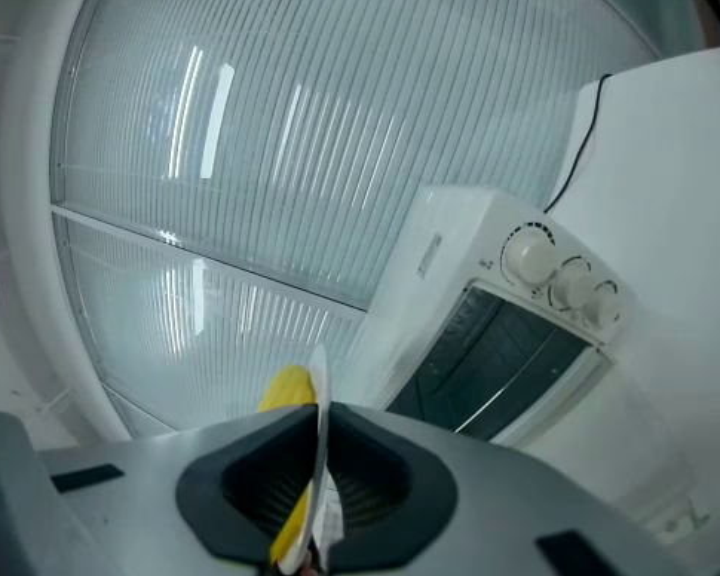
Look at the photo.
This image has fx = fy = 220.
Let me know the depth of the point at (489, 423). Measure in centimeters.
About 32.3 centimeters.

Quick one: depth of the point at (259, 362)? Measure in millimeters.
About 596 millimeters.

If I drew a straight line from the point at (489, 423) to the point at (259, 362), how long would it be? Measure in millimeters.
About 583 millimeters.

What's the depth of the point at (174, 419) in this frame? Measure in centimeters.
About 79.8 centimeters.

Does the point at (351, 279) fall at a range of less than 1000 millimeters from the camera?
Yes.

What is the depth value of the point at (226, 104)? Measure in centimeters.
About 33.5 centimeters.

